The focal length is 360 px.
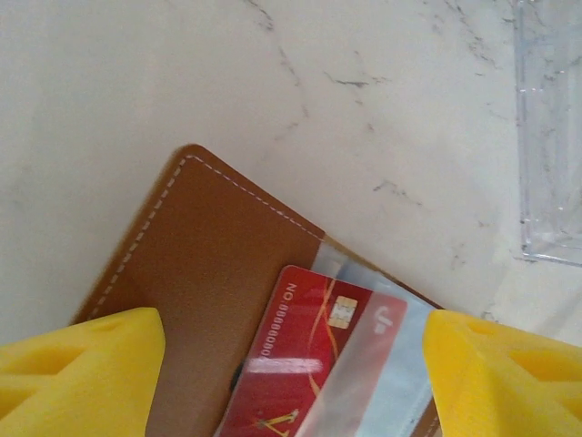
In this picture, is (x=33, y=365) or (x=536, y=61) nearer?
(x=33, y=365)

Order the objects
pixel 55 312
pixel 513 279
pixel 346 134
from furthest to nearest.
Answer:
pixel 513 279
pixel 346 134
pixel 55 312

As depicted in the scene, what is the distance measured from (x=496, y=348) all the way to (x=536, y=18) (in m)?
0.157

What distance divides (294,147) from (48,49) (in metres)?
0.075

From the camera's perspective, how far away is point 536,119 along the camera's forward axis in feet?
0.541

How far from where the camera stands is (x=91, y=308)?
0.105 m

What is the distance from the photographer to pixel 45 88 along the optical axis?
95 mm

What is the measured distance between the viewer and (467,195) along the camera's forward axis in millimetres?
156

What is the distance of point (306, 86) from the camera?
0.121 m

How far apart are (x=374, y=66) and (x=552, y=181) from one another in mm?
116

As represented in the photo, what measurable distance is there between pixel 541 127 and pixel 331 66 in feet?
0.373

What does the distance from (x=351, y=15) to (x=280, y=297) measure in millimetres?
100

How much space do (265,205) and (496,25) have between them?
0.410 ft

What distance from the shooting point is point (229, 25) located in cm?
10.9

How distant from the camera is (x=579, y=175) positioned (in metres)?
0.182

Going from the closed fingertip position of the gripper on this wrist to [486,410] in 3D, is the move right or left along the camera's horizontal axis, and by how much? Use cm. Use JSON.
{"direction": "right", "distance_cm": 3.6}

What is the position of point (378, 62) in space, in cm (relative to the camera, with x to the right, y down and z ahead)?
(3.3, -5.7, 13.0)

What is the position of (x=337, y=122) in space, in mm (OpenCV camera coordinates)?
(17, -34, 128)

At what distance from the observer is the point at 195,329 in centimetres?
11.5

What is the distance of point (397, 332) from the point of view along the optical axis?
13.5 centimetres

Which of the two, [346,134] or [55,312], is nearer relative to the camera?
[55,312]

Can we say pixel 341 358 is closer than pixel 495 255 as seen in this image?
Yes

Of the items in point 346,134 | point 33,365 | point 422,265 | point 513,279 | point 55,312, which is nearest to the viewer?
point 33,365

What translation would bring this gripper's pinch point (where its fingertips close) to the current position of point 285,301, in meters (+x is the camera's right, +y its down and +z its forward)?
(-0.002, -0.001, 0.025)

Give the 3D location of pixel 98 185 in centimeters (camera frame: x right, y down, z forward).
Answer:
(-5.5, -0.9, 10.3)

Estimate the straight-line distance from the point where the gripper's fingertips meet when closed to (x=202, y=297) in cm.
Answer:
3.5

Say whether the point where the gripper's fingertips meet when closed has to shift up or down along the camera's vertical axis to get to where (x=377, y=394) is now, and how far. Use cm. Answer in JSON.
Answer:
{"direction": "down", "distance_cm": 4.0}
